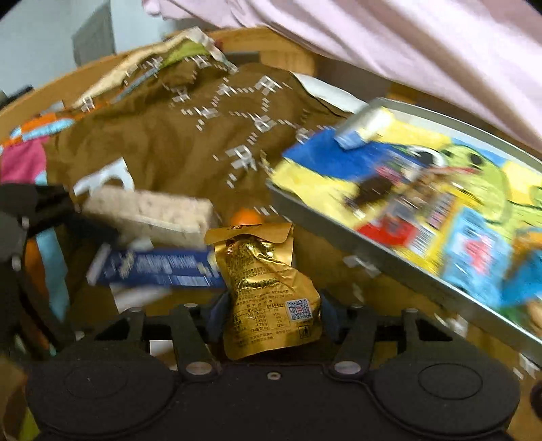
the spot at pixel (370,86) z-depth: 350 millimeters
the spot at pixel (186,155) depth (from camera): 276 millimeters
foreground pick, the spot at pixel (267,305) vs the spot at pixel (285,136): the spot at pixel (267,305)
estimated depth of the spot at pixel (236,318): 124 millimeters
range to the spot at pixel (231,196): 269 millimeters
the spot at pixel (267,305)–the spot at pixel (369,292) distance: 93 millimeters
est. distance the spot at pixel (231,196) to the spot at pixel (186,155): 78 millimeters
